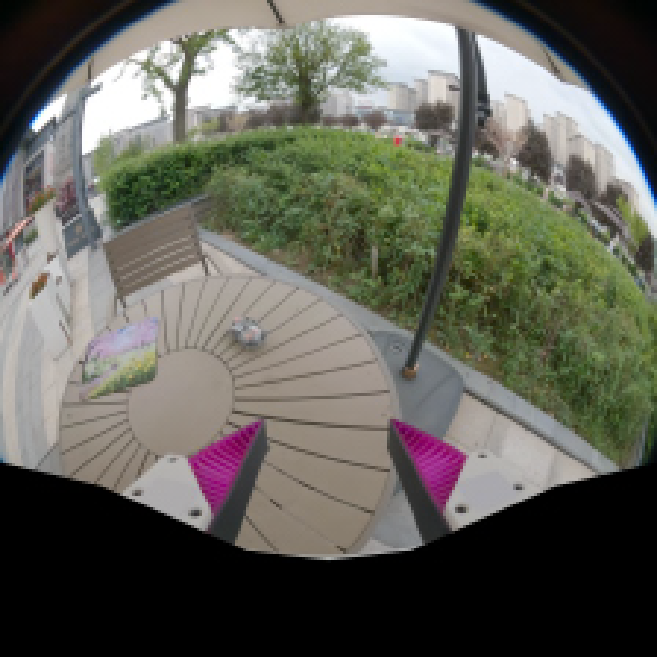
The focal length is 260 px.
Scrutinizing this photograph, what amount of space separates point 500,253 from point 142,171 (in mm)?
3815

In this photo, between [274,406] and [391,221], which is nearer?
[274,406]

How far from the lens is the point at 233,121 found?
3.796 m

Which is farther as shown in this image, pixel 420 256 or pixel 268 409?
pixel 420 256

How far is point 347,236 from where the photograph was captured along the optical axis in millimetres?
1872

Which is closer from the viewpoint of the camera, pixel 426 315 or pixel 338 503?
pixel 338 503

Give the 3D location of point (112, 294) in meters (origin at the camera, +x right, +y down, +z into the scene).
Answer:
(-1.029, -0.156, 0.880)

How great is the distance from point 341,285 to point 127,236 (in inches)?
59.30

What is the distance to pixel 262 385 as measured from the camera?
457 millimetres

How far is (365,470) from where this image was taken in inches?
13.76

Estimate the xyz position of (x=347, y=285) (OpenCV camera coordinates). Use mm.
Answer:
(140, -312, 1906)

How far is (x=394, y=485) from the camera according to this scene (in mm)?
330

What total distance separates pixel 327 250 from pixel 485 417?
1.671 metres

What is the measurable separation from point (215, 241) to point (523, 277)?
9.015 ft

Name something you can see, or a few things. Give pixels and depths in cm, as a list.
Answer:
- round slatted wooden table [309,397]: 44.4 cm
- dark pole [456,206]: 62.4 cm
- small grey mouse [247,332]: 51.9 cm
- wooden chair [148,259]: 95.5 cm

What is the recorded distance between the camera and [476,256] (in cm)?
126.5

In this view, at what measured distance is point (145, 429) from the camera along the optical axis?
1.190ft

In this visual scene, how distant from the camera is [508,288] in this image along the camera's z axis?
1.196 meters
